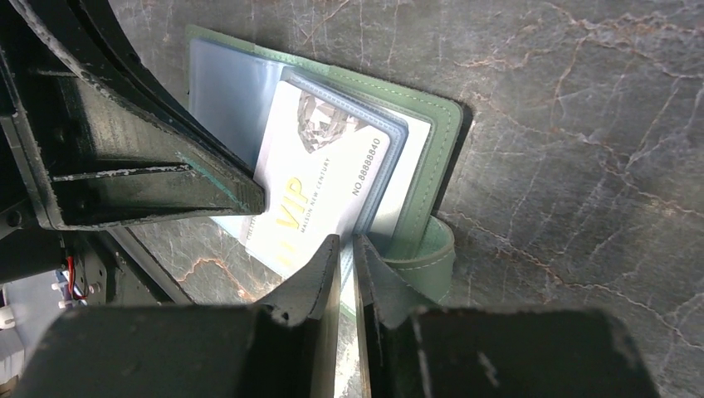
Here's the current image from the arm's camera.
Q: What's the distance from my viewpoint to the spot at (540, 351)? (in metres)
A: 0.031 m
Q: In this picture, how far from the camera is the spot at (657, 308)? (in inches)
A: 4.0 in
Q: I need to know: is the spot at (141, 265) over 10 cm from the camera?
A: Yes
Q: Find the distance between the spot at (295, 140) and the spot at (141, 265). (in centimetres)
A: 23.4 cm
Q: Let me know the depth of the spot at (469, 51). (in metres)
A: 0.117 m
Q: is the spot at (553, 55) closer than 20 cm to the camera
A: Yes
